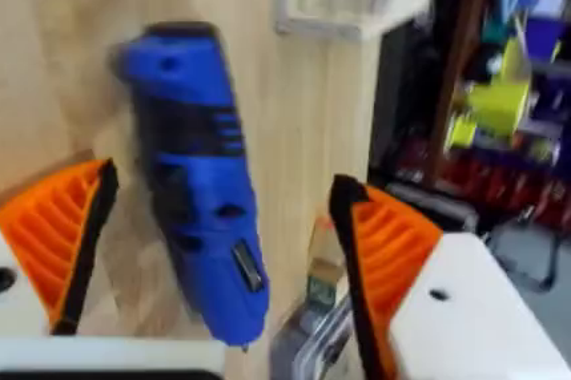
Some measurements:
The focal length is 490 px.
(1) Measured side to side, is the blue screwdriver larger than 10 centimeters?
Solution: no
